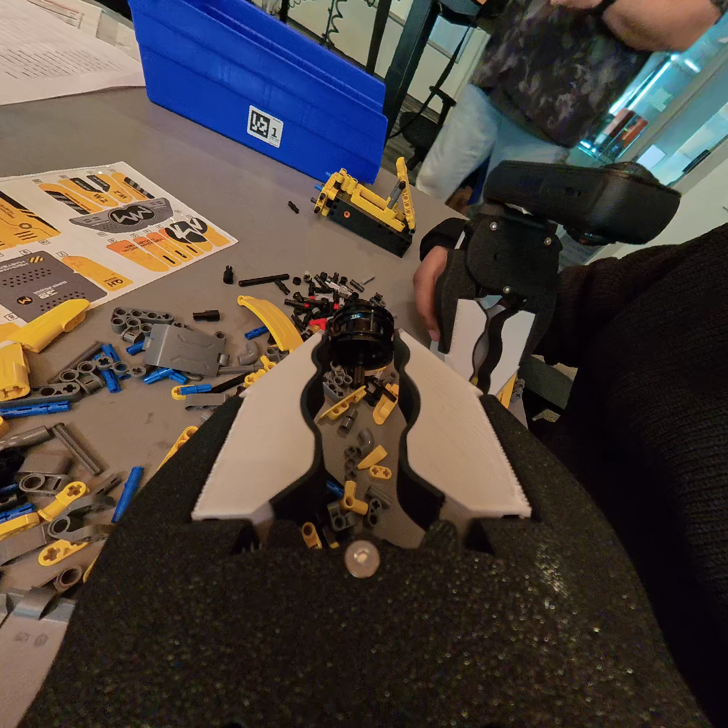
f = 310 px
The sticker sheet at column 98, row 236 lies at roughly 22.1 cm from the camera.
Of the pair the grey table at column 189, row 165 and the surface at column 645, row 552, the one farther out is the grey table at column 189, row 165.
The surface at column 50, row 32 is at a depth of 35.8 cm.
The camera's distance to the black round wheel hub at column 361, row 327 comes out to 13.4 cm.
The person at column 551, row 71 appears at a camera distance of 81.6 cm.
